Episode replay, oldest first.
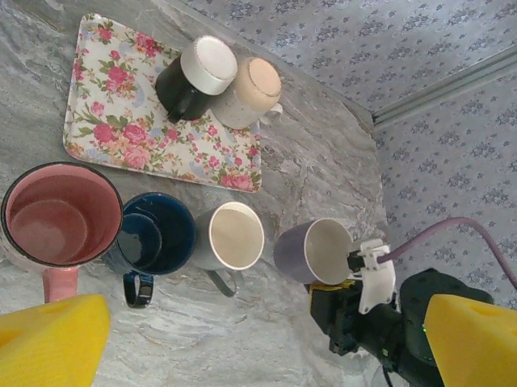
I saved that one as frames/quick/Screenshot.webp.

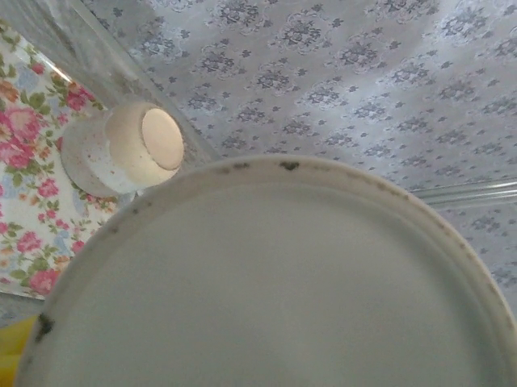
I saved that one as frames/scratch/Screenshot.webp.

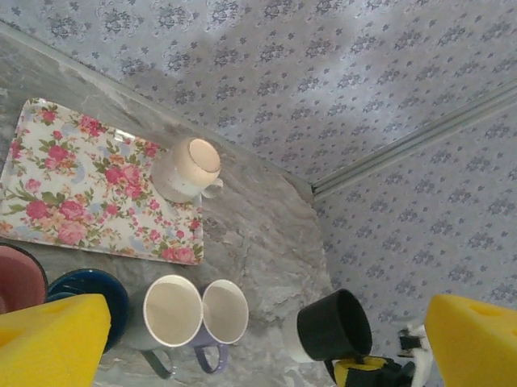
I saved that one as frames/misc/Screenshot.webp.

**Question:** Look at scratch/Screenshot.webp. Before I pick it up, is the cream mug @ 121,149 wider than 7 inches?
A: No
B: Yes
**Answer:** A

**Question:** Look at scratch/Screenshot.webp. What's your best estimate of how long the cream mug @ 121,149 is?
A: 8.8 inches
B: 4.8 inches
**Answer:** B

